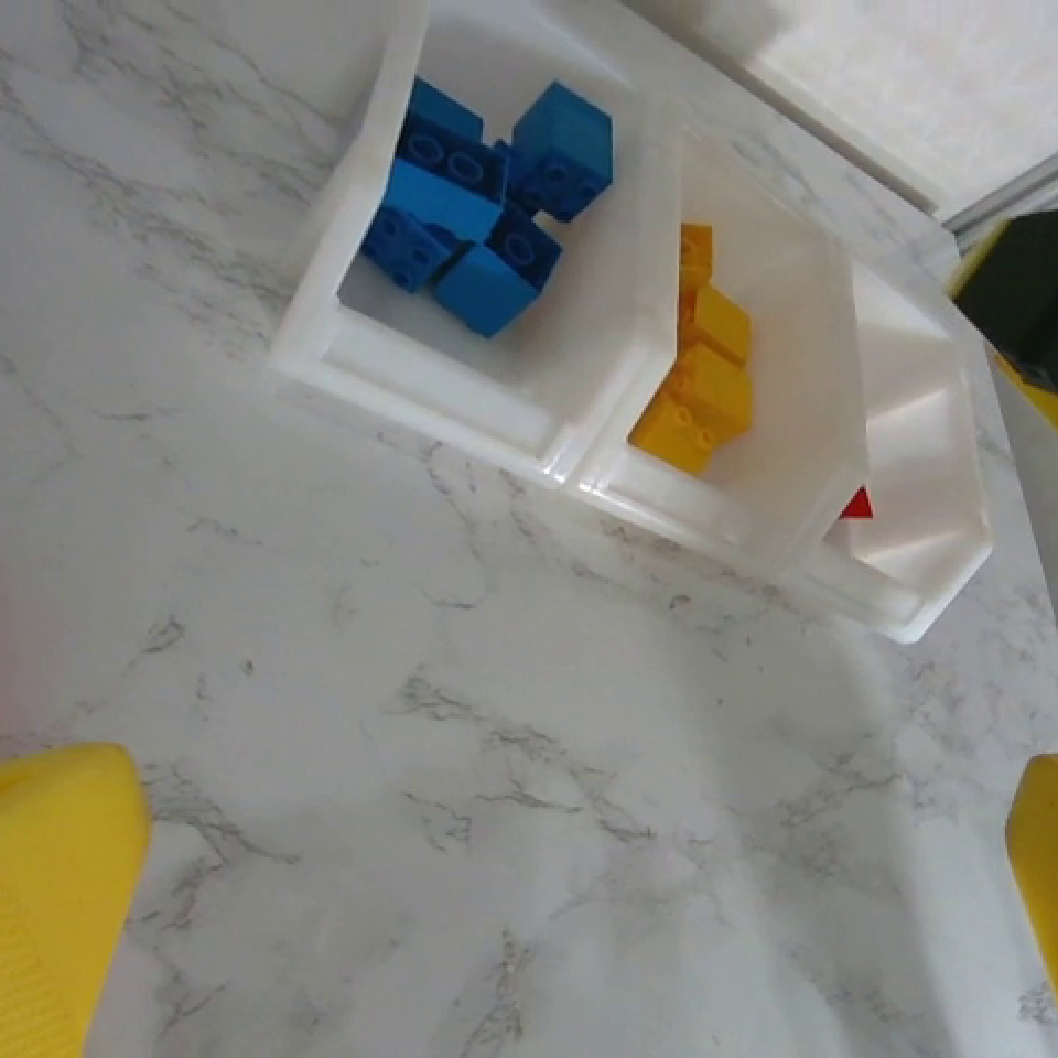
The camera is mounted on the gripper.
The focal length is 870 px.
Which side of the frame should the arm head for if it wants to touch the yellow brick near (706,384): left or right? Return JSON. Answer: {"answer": "right"}
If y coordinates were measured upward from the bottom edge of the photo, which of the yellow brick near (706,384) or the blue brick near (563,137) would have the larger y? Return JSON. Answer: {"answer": "the blue brick"}
